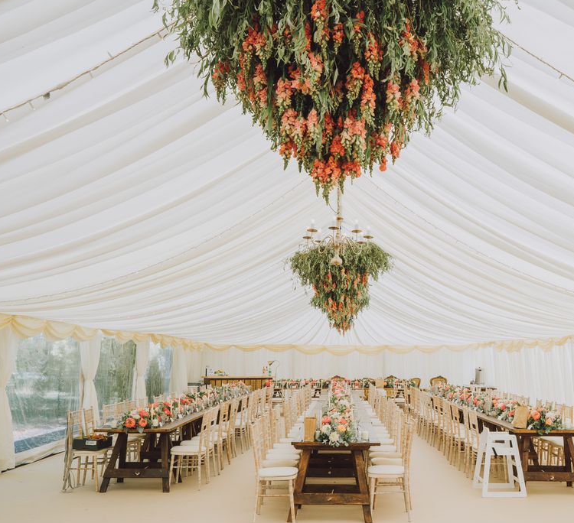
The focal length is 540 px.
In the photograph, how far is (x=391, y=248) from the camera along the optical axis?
30.4 ft

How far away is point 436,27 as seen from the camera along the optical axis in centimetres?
226

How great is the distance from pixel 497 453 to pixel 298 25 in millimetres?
6751

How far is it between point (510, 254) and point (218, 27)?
533 centimetres

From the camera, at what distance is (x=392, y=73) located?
2.17 metres

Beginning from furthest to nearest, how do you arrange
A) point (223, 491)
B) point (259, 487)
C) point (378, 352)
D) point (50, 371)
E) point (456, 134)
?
point (378, 352), point (50, 371), point (223, 491), point (259, 487), point (456, 134)

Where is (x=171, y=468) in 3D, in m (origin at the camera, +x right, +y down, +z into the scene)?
(-1.62, 2.89, 7.54)

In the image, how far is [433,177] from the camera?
216 inches

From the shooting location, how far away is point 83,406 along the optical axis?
11.3 m

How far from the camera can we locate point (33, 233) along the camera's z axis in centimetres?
445

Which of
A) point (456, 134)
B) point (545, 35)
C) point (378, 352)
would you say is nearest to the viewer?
point (545, 35)

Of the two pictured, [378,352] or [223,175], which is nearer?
[223,175]

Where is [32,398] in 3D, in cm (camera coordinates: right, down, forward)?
(-491, 265, 1043)

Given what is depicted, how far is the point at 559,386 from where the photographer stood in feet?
44.2

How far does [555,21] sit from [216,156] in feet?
9.34

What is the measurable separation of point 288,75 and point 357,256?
18.1 ft

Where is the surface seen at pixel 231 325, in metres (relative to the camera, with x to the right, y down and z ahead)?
(-1.43, 1.65, 13.96)

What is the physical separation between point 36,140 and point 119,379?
1201 centimetres

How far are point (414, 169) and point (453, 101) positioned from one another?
3013mm

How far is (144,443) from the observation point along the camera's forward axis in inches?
347

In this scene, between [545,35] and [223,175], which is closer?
[545,35]

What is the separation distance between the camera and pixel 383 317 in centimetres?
1648

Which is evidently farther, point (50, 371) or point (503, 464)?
point (50, 371)
